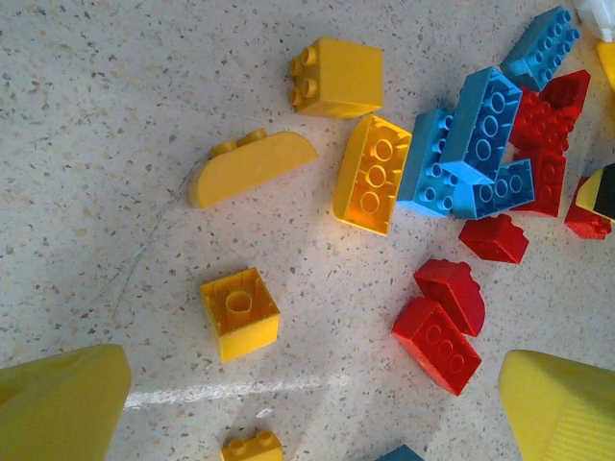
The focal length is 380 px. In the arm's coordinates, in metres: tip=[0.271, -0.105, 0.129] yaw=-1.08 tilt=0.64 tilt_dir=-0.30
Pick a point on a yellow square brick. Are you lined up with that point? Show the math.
Yellow square brick: at (240, 312)
Going straight down, the gripper lands at: (213, 290)
Offset right in the image ≈ 0.010 m
Offset up in the image ≈ -0.010 m
Image right, in the arm's axes = (cos(yaw), sin(yaw)) = (cos(-1.08), sin(-1.08)) = (0.471, -0.882)
Image up, in the arm's axes = (-sin(yaw), cos(yaw)) = (0.882, 0.471)
Move = offset right * image right + offset up * image up = 0.010 * (0.471, -0.882) + (-0.010) * (0.882, 0.471) = (-0.004, -0.014) m
Target = tip + move = (0.271, -0.105) + (-0.004, -0.014) = (0.267, -0.119) m
Length of the move = sqrt((-0.004)^2 + (-0.014)^2) = 0.015 m
Lined up (within 0.02 m)? 0.015 < 0.02, so yes
